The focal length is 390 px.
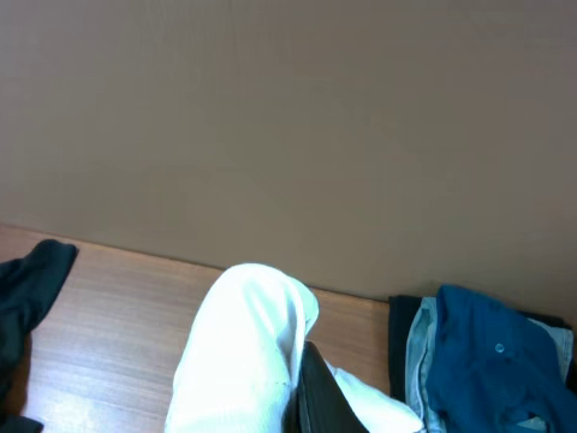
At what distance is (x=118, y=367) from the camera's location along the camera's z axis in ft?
2.074

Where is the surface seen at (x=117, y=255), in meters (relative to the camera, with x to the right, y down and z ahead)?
(-0.351, 0.080, 0.798)

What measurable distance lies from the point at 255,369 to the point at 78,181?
68.2 cm

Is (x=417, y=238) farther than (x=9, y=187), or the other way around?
(x=9, y=187)

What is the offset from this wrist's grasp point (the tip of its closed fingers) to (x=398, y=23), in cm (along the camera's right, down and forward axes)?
(9.6, -20.4, 24.4)

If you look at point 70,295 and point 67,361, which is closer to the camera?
point 67,361

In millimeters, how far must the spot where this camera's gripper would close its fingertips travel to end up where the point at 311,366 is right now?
20

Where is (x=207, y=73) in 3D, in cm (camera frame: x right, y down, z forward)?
(-9.0, -15.8, 43.1)

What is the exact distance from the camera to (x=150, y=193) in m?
0.631

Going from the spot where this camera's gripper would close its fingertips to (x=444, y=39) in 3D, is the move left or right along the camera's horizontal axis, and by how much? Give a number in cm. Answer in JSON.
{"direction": "right", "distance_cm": 13.6}

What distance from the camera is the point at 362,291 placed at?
692 millimetres

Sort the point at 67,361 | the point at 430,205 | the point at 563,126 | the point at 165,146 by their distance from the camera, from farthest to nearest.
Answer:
the point at 67,361 > the point at 165,146 > the point at 430,205 > the point at 563,126

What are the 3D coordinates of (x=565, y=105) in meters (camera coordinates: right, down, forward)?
(0.255, -0.102, 0.353)

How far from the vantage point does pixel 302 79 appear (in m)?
0.406

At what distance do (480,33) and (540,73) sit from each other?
2.67 inches

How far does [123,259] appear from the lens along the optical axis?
79.0 centimetres

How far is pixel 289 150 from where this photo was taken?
19.15 inches

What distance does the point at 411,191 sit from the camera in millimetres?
485

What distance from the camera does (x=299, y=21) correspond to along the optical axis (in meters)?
0.359

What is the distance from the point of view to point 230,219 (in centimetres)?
63.0

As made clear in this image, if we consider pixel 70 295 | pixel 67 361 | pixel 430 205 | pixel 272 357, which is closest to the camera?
pixel 272 357

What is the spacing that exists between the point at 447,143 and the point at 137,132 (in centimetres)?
39.7

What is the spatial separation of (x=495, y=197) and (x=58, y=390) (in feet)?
2.272

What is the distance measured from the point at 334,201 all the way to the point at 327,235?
3.06 inches

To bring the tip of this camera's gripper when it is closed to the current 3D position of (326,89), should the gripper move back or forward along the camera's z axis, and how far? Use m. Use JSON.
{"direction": "forward", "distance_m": 0.312}

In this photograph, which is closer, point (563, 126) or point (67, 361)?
point (563, 126)

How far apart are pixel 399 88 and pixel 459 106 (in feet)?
0.203
